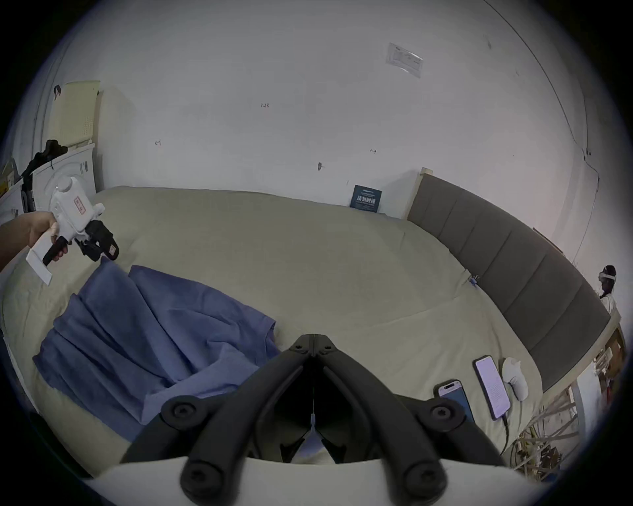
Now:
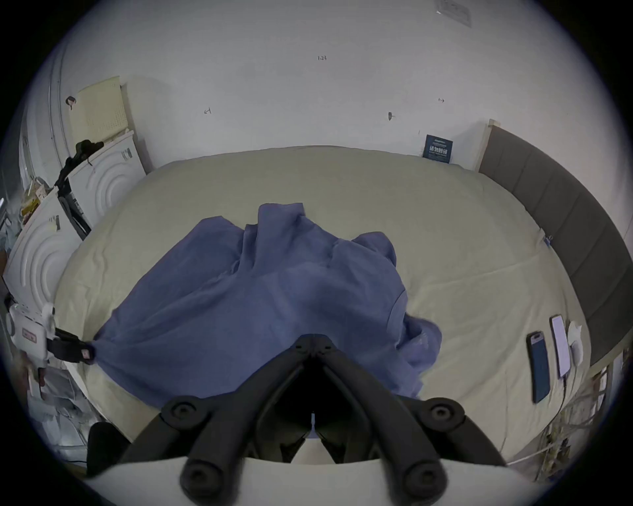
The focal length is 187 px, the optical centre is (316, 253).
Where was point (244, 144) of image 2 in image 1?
[183, 181]
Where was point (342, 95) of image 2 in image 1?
[276, 143]
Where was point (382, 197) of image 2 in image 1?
[280, 247]
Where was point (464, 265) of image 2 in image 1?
[348, 317]
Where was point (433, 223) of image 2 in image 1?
[325, 274]
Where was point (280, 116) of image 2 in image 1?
[218, 159]
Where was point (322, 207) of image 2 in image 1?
[216, 255]
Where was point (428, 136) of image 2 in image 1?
[357, 187]
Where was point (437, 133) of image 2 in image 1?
[365, 184]
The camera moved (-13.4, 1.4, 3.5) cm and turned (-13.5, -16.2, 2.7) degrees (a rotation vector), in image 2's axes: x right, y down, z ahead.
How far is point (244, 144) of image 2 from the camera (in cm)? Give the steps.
Same point in image 1: (183, 181)
Lens distortion: too large to triangulate
Depth ≈ 89.4 cm
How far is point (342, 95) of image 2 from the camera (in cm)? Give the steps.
Same point in image 1: (276, 143)
Lens distortion: too large to triangulate
Depth ≈ 67.9 cm
